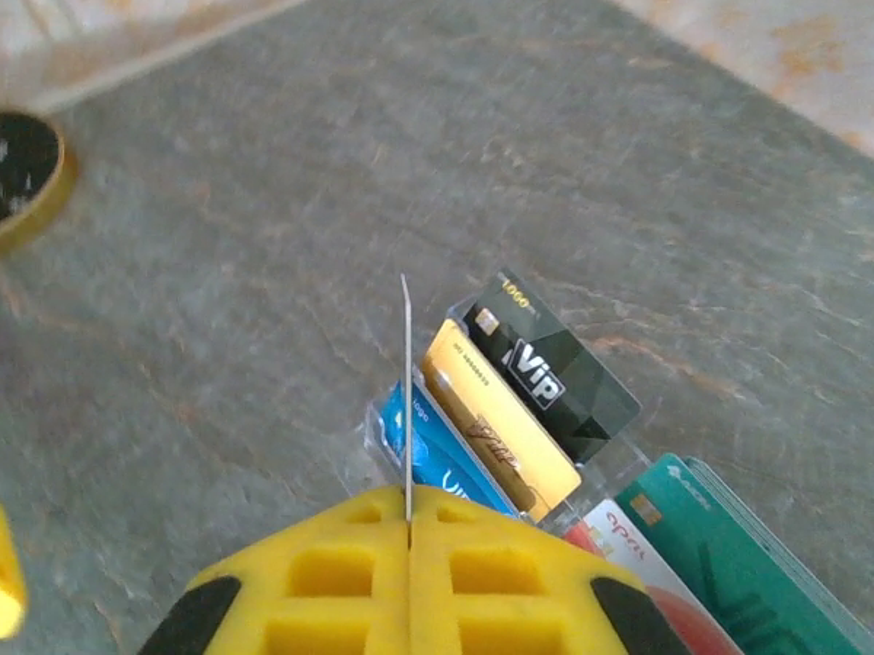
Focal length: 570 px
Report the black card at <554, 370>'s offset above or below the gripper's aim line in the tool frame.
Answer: It's 6.1 cm down.
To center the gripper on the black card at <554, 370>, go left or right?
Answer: My answer: right.
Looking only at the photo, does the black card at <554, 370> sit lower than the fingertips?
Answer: No.
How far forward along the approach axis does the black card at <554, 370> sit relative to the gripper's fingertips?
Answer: I'd say 13.7 cm.
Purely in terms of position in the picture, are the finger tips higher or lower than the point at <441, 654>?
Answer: The finger tips are higher in the picture.
